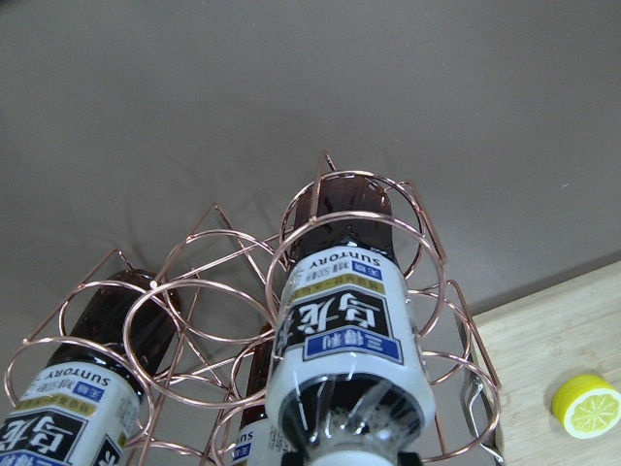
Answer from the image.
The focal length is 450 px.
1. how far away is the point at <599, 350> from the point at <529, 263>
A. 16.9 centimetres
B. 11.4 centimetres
B. 11.4 centimetres
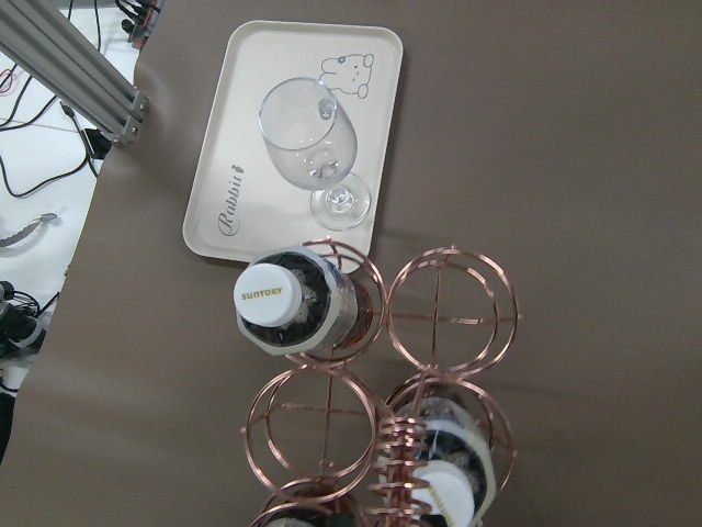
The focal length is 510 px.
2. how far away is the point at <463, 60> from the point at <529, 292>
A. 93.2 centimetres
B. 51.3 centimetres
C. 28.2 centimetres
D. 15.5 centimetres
C. 28.2 centimetres
